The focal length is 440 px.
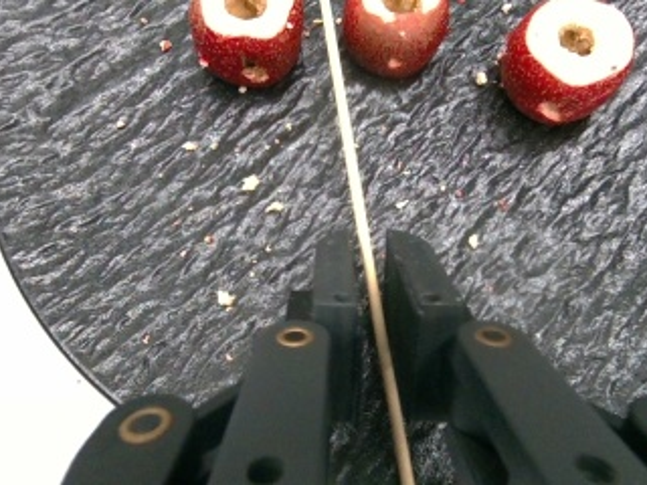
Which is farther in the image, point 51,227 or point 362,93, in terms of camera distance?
point 362,93

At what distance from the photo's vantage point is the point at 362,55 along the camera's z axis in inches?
4.81

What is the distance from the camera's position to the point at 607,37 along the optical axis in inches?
4.28

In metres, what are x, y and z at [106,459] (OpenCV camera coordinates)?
(-0.026, 0.026, 0.052)

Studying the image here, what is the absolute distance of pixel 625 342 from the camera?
10.4 centimetres

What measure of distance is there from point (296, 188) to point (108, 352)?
61 millimetres

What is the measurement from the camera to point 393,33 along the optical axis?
4.52 inches

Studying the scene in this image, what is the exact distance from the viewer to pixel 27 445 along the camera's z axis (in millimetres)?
114

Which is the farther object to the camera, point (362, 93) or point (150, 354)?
point (362, 93)

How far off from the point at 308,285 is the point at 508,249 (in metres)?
0.054

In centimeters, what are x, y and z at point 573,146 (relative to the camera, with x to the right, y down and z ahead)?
(7.0, -2.7, 12.2)

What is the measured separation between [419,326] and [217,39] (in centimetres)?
8.5

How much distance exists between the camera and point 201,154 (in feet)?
0.395

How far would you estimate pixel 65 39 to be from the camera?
0.390ft

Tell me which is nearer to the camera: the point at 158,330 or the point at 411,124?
the point at 158,330

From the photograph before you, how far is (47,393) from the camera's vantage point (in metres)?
0.117

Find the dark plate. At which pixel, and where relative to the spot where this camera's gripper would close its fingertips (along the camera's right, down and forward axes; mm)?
(98, 203), offset (-67, -18, -2)

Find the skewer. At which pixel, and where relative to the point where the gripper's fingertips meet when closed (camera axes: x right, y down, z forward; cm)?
[346, 132], offset (-0.4, -3.7, 0.4)

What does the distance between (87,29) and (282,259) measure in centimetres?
8.4
